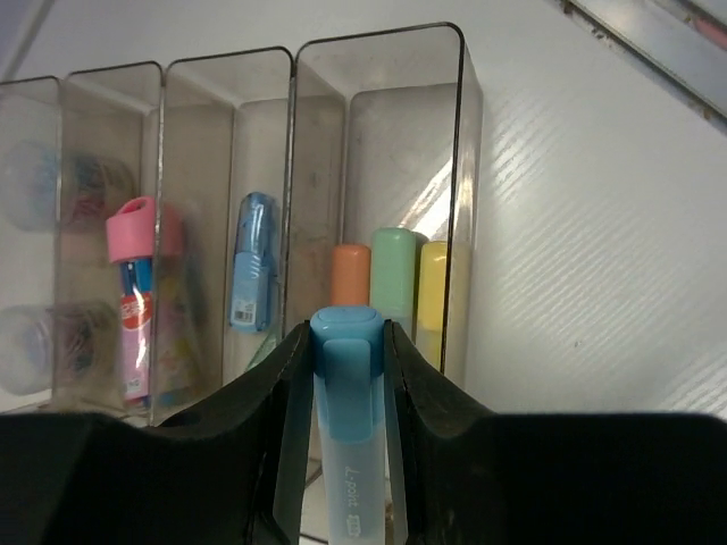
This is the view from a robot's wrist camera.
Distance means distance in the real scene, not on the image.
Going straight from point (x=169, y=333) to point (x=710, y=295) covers 11.0 in.
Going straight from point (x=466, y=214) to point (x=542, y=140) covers 2.1 in.
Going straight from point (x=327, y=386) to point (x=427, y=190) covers 5.6 in.
